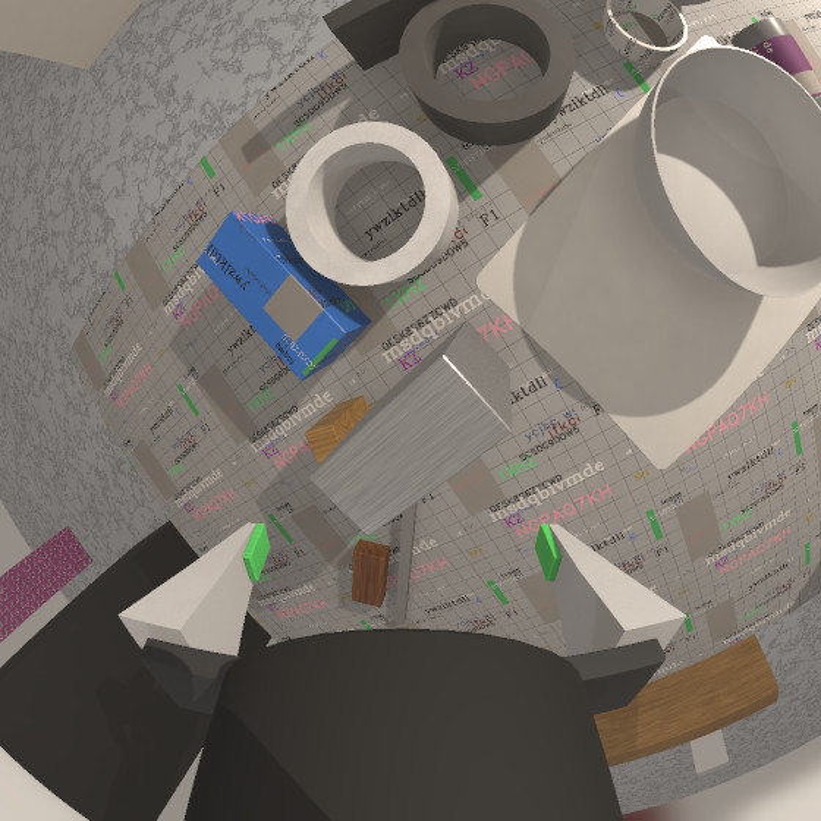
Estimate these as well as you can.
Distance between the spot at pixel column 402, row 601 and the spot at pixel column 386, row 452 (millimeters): 245
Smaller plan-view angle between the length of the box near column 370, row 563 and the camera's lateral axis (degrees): 84
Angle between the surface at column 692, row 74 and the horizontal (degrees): 82
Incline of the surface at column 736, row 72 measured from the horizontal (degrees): 85
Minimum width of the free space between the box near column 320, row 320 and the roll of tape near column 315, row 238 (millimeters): 11
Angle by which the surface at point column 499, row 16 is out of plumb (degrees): 0
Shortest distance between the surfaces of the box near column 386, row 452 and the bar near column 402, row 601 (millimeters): 21
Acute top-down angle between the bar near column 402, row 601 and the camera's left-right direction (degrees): 86
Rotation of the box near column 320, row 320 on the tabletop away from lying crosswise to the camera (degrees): 46
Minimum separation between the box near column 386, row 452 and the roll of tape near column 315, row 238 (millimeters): 45
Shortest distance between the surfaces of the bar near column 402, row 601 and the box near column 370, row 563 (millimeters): 11
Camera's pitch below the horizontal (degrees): 67
